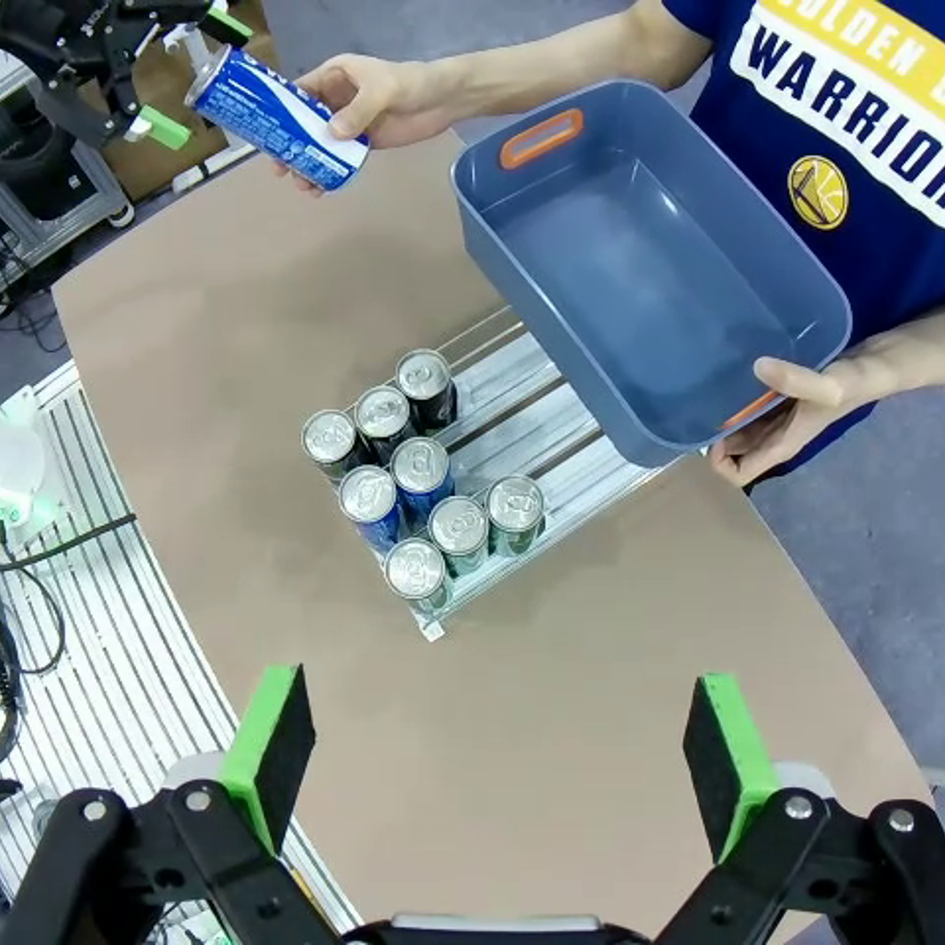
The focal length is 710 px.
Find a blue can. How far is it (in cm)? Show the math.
Pixel: (420, 461)
Opposite edges: (412, 440), (433, 506)
Apparent span = sqrt((433 - 412)**2 + (506 - 440)**2) = 69 px
Real span ~ 6.1 cm
Distance from the camera = focal length * real span / apparent span = 710 * 6.1 / 69 = 62.8 cm
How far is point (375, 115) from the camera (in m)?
0.46
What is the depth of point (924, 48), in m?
0.35
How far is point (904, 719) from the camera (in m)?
1.53
